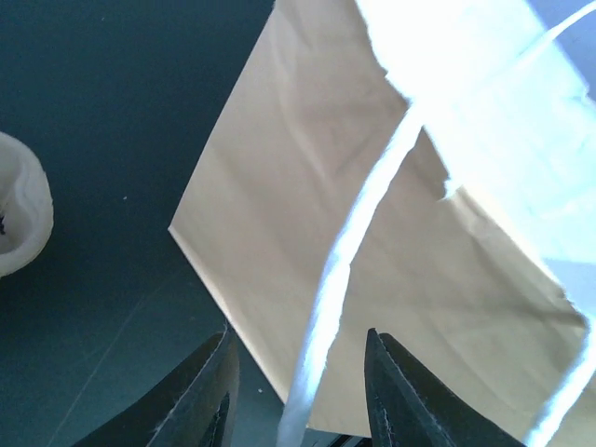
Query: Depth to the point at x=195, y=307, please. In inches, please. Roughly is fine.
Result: 12 in.
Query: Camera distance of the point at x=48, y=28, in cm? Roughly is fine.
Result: 34 cm.
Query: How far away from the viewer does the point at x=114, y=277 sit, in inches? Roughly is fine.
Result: 11 in.
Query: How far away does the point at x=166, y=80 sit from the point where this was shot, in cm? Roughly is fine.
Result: 39 cm.
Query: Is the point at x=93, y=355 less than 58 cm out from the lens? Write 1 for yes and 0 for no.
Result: 1
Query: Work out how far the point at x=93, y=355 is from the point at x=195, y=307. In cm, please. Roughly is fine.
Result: 8 cm.
